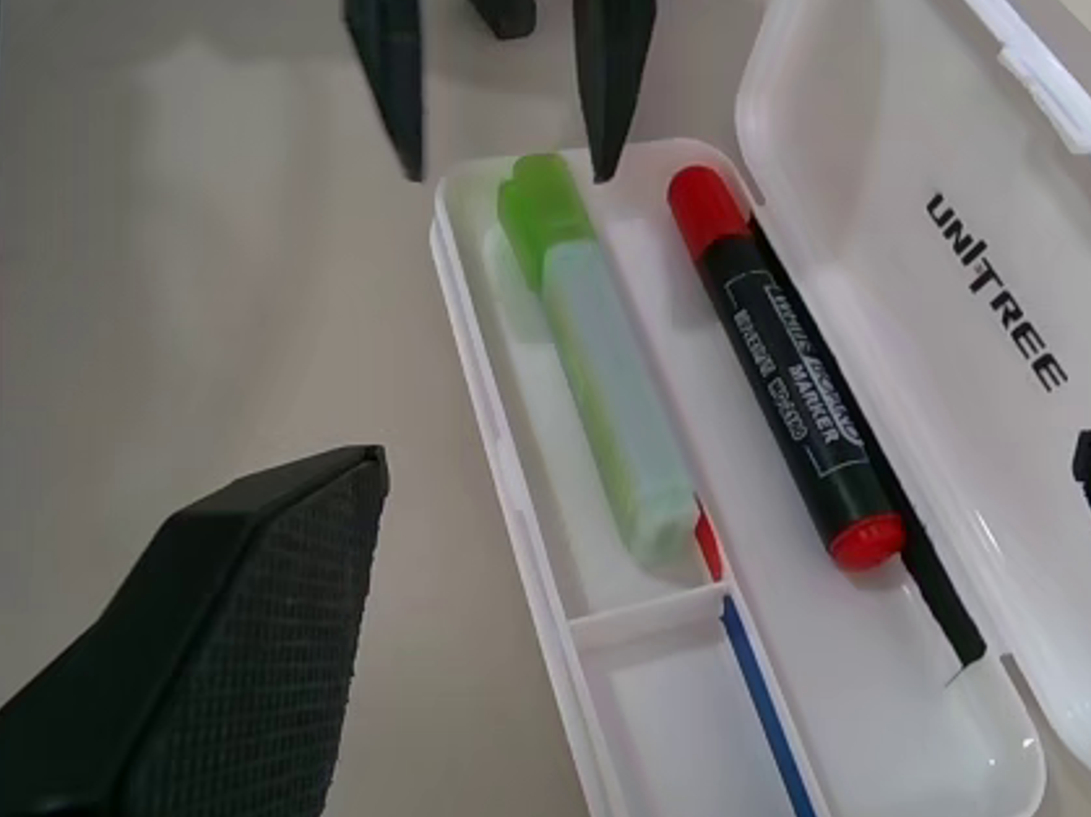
What sign is the black UNITREE lettering's horizontal offset from centre if rightward counts as positive, positive or negative?
A. negative B. positive
Answer: B
If a cloth were dragged sideways across the view toward the right, which would be the final one it met, the black UNITREE lettering or the thin blue strip?
A. the thin blue strip B. the black UNITREE lettering
Answer: B
Would the black UNITREE lettering have a bigger row number than the thin blue strip in an image array where row 0 is the top?
A. yes B. no
Answer: B
